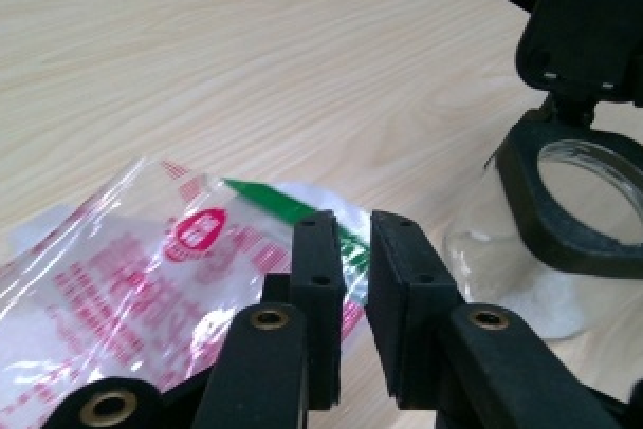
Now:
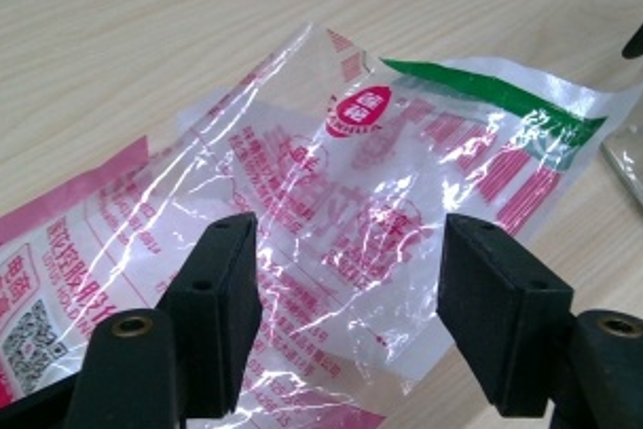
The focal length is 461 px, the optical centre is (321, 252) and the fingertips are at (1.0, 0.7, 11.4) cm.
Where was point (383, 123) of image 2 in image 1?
[216, 250]
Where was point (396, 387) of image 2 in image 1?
out of view
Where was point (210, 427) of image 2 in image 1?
out of view
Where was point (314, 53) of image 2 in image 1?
[149, 184]
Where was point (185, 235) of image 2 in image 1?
[0, 380]
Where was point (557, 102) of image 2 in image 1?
[364, 238]
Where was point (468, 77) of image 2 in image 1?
[295, 205]
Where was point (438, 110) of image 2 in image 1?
[265, 240]
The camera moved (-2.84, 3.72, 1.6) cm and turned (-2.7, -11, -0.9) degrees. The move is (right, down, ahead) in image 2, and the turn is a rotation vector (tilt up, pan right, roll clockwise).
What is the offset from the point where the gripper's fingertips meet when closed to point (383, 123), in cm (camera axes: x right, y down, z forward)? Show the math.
Same point in image 1: (216, 250)
Lens distortion: small
Without the rotation = (216, 250) rotated by (2.7, 11, 0.9) degrees = (306, 228)
Shift in y = 228 - 123 = 105 px
Pixels from centre = 228 - 252 = -24 px
Depth = (focal length * move down - pixels from centre * move ahead) / shift = (461 * 3.72 - (-24) * 1.6) / 105 = (1714.92 - (-38.4)) / 105 = 1753.32 / 105 = 16.7 cm
Right of the camera = (x - centre x) * depth / focal length = (383 - 321) * 16.7 / 461 = 2.2 cm
Down from the camera = (y - centre y) * depth / focal length = (123 - 252) * 16.7 / 461 = -4.7 cm
Offset = (right, down, depth) - fingertips = (2.2, -4.7, 16.7) - (1.0, 0.7, 11.4) = (1.2, -5.4, 5.3) cm
Between the fingers? no
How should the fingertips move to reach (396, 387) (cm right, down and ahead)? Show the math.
Same point in image 1: out of view, so can't triangulate
Estimated depth ≈ 13.0 cm
Right of the camera = (x - centre x) * depth / focal length = (396 - 321) * 13.0 / 461 = 2.1 cm
Down from the camera = (y - centre y) * depth / focal length = (387 - 252) * 13.0 / 461 = 3.8 cm
Offset = (right, down, depth) - fingertips = (2.1, 3.8, 13.0) - (1.0, 0.7, 11.4) = (1.1, 3.1, 1.6) cm
Between the fingers? no
